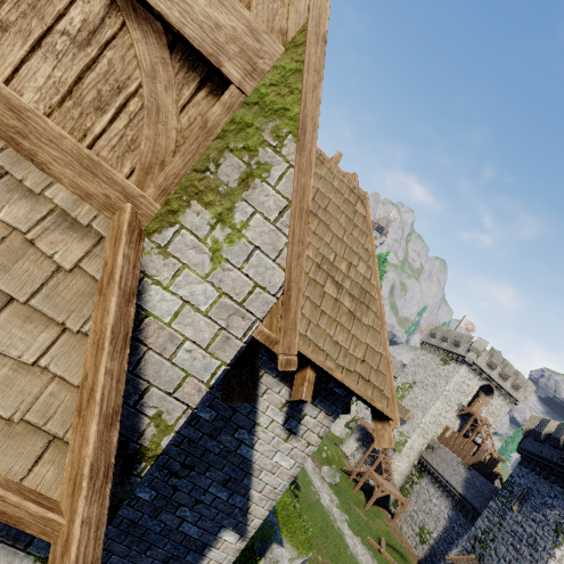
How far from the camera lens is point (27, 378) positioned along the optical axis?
68.9 inches

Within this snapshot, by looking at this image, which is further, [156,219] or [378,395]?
[378,395]

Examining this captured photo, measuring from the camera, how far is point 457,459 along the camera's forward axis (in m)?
36.4

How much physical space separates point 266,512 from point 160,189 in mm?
5642

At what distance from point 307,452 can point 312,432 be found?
37cm

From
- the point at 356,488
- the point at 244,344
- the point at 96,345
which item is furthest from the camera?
the point at 356,488

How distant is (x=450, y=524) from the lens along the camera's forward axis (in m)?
31.9

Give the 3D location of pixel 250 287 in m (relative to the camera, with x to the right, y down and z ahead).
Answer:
(-0.21, 0.05, 2.44)

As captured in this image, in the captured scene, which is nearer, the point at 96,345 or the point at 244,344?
the point at 96,345

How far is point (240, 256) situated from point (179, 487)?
471 centimetres

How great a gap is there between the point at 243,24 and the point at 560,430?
3095 cm

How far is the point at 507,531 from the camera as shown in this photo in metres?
22.8

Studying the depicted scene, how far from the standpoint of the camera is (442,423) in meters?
43.2

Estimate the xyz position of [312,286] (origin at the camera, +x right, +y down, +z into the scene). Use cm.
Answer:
(50, 9, 578)

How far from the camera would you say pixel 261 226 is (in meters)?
2.43

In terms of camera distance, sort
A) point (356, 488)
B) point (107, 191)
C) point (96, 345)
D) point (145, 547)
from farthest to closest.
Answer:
point (356, 488)
point (145, 547)
point (107, 191)
point (96, 345)

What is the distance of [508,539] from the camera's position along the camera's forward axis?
22.2 metres

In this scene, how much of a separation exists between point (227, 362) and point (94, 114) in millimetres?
1707

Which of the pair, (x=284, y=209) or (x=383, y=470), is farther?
(x=383, y=470)

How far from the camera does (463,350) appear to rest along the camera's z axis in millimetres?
44557

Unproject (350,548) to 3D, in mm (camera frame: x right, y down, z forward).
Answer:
(5326, 20716, 26571)

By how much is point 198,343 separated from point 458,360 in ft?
160

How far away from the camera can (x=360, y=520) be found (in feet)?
109
